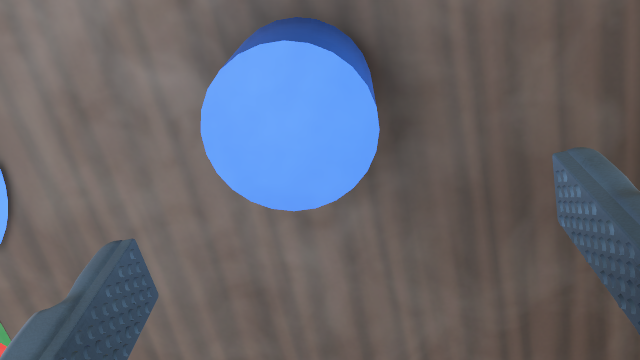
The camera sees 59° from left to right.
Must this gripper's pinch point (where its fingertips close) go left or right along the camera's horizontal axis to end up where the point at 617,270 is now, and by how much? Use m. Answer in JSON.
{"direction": "right", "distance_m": 0.052}

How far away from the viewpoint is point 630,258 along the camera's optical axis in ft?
0.34

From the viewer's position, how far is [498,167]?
0.807 feet

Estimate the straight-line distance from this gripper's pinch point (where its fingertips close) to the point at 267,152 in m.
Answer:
0.05

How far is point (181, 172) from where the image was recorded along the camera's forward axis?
0.25 m

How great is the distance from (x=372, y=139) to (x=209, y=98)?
0.06 m

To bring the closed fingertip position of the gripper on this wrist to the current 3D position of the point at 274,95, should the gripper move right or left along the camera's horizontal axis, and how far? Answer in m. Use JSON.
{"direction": "left", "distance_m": 0.021}

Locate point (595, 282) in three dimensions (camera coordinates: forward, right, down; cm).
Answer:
(26.8, 13.0, 4.8)

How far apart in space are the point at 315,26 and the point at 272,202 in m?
0.07

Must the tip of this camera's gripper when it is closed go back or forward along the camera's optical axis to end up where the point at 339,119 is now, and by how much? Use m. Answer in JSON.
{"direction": "forward", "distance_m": 0.035}

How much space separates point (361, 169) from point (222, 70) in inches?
2.23

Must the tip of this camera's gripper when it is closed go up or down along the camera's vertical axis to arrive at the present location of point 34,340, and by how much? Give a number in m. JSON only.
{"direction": "down", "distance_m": 0.020}

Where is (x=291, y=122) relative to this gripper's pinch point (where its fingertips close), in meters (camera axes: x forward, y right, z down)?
(0.036, -0.015, -0.032)

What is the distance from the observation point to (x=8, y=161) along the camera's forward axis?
0.25 metres

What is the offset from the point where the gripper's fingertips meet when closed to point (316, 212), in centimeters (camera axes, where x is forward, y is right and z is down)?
(10.6, -0.7, 0.2)

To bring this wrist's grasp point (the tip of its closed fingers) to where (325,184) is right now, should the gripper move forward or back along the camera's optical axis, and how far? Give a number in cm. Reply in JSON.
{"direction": "forward", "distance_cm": 4.5}

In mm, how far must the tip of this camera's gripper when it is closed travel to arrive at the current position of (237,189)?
60

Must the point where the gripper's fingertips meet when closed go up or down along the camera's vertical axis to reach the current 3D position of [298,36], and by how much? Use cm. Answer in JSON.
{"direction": "up", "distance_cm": 6.0}

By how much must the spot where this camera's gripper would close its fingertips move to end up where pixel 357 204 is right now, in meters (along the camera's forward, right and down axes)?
(0.104, 0.011, -0.002)

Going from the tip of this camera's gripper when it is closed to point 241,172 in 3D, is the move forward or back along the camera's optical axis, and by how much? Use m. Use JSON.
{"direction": "forward", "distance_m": 0.045}
